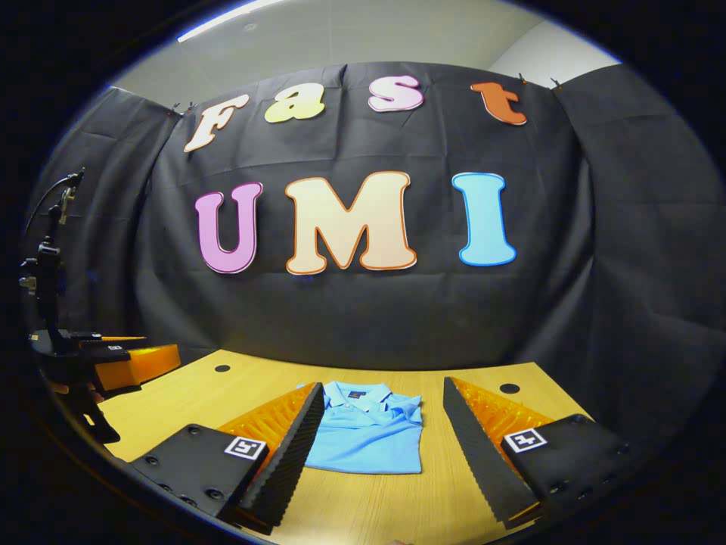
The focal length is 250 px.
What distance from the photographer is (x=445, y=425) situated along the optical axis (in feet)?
1.26

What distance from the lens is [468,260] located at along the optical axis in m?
0.61

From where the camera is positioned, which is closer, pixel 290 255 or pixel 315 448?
pixel 315 448

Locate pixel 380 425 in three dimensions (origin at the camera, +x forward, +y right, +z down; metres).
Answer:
(0.399, 0.028, 0.350)

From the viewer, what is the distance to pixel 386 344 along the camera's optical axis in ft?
2.16

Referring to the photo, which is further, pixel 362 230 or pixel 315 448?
pixel 362 230

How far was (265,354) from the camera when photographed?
719 mm

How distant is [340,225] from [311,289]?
0.22m

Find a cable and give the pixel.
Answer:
(48, 190)

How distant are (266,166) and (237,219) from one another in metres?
0.20

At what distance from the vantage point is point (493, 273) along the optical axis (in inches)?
23.52

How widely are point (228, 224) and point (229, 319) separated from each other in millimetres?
337

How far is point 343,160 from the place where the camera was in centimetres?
65.8

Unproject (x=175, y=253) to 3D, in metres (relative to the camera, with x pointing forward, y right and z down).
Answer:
(0.627, -0.636, -0.078)

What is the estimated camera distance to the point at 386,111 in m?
0.65

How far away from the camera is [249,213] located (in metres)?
0.64

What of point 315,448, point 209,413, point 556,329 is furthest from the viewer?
point 556,329

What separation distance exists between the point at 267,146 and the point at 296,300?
57.0cm
